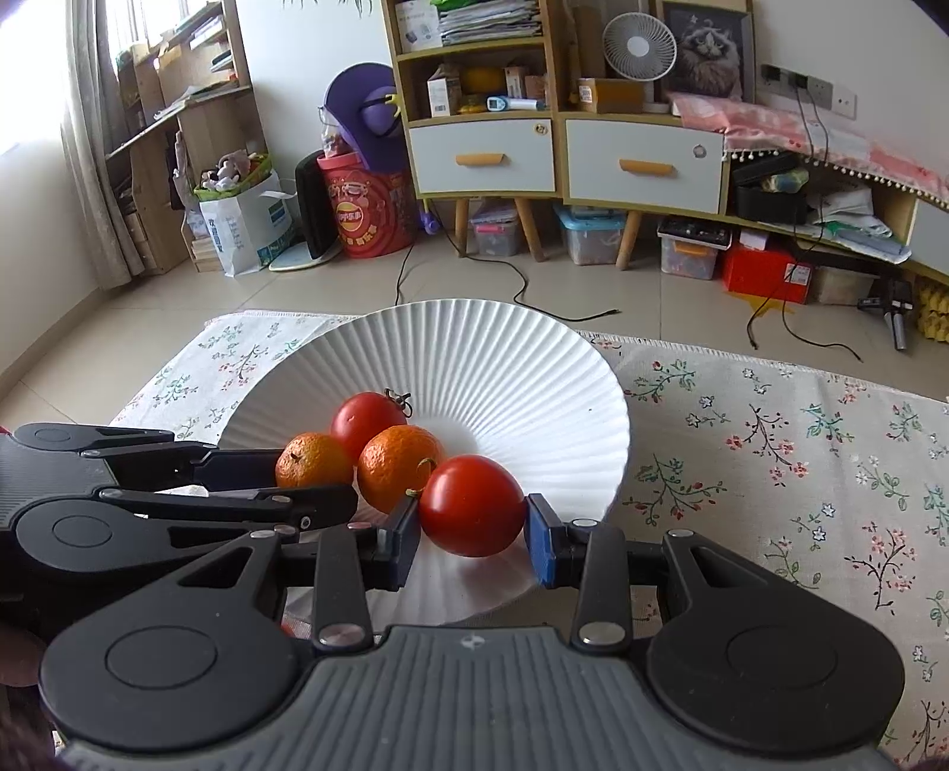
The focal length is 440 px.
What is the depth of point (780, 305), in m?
0.857
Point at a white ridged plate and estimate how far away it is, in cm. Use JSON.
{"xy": [493, 362], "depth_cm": 25.3}
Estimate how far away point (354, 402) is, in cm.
22.2
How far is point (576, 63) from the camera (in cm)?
78.7
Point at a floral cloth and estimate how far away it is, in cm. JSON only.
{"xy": [801, 451], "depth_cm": 20.4}
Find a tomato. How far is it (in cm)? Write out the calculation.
Pixel: (472, 505)
Edge pixels: (427, 483), (519, 531)
Size in the image = sqrt((519 - 427)^2 + (531 - 483)^2) = 104 px
True size ≈ 3.2 cm
Distance from the camera = focal length * true size / size in the image = 440 * 3.2 / 104 = 13.5 cm
